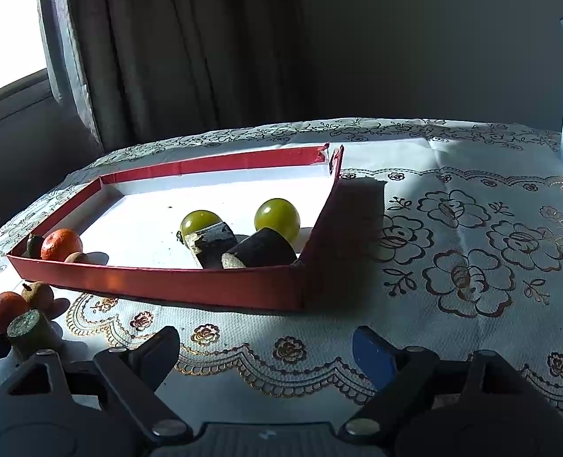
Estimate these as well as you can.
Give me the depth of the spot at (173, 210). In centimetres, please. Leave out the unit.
33.9

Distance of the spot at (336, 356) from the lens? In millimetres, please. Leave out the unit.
163

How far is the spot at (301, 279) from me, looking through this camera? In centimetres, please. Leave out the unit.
18.3

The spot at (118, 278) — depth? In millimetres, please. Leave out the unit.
214

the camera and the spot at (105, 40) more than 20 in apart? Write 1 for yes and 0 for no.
1

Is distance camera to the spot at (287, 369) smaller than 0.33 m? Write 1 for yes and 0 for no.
1

